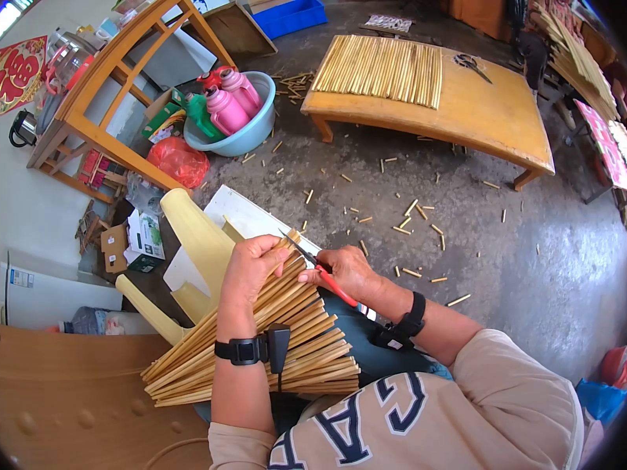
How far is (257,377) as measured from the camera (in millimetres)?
274

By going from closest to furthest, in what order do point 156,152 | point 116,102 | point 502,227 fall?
point 116,102 → point 502,227 → point 156,152

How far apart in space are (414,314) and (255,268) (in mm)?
233

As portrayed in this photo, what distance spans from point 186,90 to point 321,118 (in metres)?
1.34

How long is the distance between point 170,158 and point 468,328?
114.3 cm

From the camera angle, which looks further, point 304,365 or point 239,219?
point 239,219

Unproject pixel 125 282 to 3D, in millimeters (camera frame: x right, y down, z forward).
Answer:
(-414, 109, 407)

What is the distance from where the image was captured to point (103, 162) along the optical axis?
3.443ft

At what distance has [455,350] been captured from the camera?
28.5 centimetres

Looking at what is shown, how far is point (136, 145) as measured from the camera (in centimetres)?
148.0

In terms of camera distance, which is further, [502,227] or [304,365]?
[502,227]

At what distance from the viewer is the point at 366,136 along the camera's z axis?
953 millimetres

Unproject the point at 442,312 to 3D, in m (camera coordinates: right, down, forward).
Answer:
(0.195, 0.117, 0.313)

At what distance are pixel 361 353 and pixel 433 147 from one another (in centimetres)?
88.5

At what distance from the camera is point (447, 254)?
0.76 m

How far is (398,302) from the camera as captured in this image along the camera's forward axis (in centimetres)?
32.4

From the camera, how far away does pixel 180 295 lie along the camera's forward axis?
2.102 ft

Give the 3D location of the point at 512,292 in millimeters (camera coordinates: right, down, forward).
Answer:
(736, 210, 641)

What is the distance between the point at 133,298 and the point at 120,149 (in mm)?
576

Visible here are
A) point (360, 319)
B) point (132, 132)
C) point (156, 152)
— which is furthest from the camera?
point (132, 132)

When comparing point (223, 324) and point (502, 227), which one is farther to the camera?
point (502, 227)

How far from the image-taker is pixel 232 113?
85.9 cm

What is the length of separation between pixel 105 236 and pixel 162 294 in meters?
0.45
